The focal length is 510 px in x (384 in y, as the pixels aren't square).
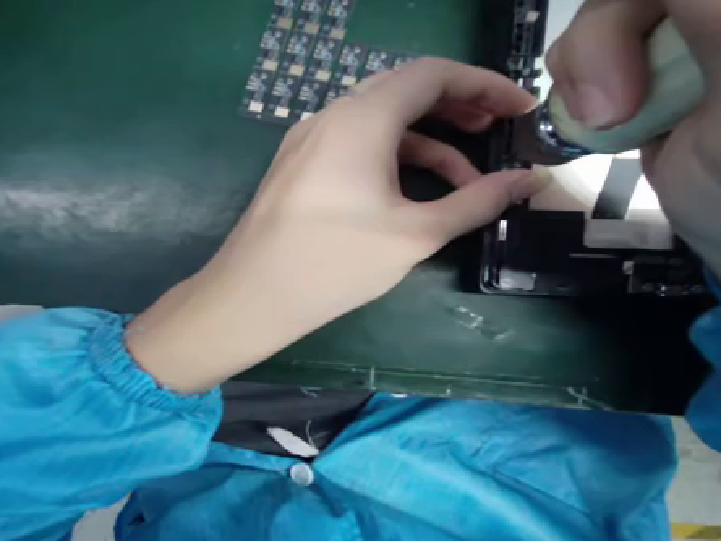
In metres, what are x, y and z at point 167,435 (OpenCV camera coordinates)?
(-0.078, 0.088, 0.190)

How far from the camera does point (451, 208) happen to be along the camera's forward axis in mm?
191

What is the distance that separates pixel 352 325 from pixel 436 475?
0.19 meters

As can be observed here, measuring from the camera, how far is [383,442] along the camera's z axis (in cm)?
36.1

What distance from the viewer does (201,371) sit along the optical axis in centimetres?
17.5

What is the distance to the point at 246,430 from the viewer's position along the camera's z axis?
37.9cm

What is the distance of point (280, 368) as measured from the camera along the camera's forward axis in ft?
0.78

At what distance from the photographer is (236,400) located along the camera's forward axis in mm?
400

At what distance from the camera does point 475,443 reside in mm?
389

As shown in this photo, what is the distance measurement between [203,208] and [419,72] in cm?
11.6

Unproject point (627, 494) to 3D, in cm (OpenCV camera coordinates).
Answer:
(19.1, 21.5, 38.6)

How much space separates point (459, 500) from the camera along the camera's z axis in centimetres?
34.0

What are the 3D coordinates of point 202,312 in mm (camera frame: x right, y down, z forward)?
(-56, 20, 171)

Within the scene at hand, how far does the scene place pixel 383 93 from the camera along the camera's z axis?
170 mm
